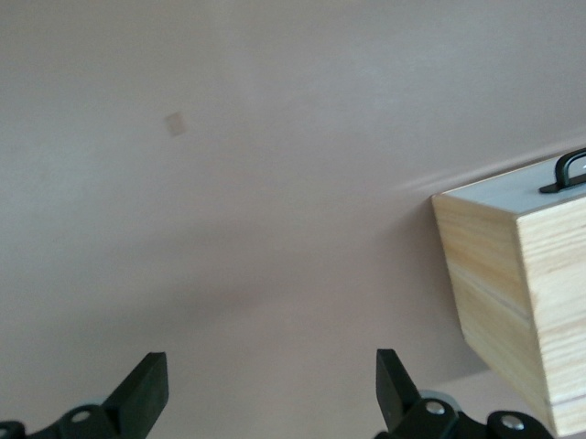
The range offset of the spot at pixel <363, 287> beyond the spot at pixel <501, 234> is 19 cm.
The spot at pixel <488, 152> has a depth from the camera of 53 cm.
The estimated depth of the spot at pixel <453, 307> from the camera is 57 cm.
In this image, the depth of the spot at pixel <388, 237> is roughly 55 cm.
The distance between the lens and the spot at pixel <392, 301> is 57 cm.
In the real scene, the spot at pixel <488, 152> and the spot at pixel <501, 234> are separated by 21 cm, point to point.
